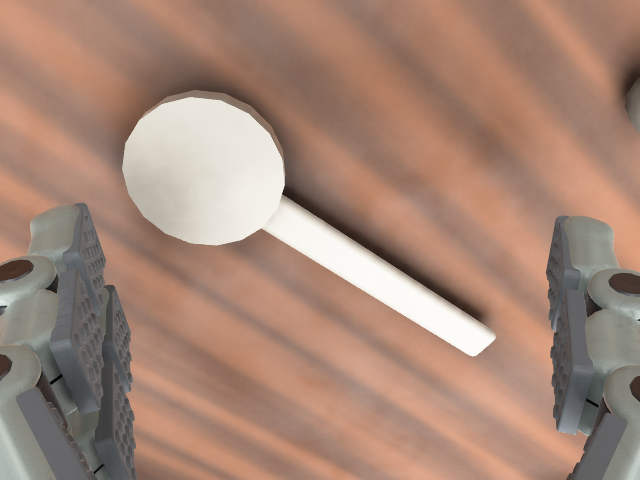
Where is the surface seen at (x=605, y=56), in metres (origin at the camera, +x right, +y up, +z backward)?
(0.081, 0.052, -0.152)

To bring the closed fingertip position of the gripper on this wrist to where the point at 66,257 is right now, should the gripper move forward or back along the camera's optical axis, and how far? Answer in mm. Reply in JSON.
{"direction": "back", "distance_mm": 30}

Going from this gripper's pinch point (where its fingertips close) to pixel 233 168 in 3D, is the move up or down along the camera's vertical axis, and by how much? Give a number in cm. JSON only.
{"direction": "up", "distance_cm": 2.5}

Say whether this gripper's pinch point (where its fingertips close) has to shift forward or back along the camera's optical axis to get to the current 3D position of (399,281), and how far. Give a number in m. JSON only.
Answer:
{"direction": "forward", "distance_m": 0.031}

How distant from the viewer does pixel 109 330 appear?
133 millimetres

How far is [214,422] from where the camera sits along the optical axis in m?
0.223

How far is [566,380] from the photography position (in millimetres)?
99

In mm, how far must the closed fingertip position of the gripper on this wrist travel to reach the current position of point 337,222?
33

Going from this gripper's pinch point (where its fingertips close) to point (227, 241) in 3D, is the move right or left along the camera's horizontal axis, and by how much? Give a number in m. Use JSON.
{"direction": "left", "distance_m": 0.030}

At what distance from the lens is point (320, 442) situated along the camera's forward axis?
0.759ft

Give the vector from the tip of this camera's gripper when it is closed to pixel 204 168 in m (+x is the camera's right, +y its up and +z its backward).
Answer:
(-0.034, 0.025, -0.003)

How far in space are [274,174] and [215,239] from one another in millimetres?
28

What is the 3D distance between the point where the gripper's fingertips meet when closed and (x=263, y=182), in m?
0.029

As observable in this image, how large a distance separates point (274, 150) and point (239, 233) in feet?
0.095

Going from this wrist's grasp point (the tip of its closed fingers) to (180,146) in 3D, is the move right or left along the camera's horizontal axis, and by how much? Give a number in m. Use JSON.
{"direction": "left", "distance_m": 0.040}

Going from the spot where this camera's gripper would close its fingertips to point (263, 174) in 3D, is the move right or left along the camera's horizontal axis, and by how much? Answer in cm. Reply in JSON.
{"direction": "left", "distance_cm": 1.8}

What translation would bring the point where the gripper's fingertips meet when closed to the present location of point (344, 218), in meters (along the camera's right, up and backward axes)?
(0.006, 0.012, -0.030)

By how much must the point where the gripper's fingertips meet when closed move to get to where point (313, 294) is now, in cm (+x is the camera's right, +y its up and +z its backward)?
(-0.4, -1.4, -4.5)

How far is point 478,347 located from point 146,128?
0.134 metres

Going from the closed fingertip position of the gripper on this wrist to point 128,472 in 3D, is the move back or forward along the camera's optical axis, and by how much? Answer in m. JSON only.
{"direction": "back", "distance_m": 0.034}
